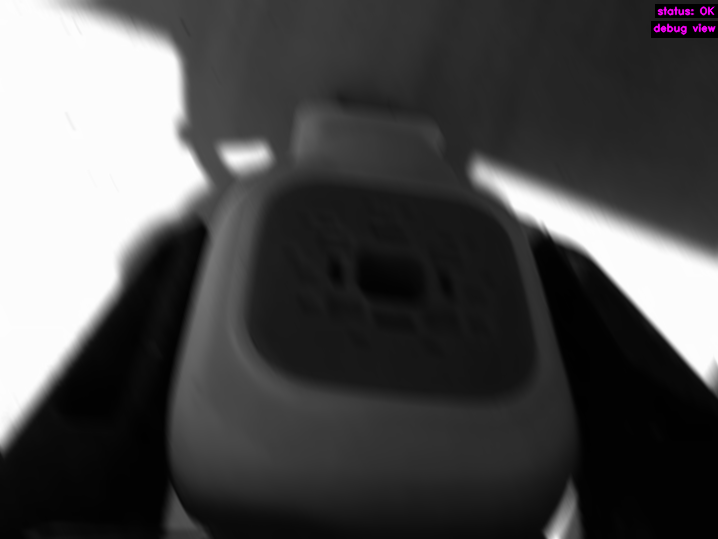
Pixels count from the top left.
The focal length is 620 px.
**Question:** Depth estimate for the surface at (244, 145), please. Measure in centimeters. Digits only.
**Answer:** 13.5

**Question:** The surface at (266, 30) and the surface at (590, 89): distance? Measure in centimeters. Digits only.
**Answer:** 7.2

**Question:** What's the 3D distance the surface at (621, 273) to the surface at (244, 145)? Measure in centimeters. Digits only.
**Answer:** 9.3

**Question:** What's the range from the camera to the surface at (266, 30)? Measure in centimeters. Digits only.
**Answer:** 13.0

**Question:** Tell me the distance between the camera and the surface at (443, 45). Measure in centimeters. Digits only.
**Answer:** 13.5

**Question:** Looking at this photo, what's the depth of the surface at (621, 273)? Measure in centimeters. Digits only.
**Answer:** 15.1

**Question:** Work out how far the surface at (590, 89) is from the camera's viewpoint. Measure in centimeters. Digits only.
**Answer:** 14.0

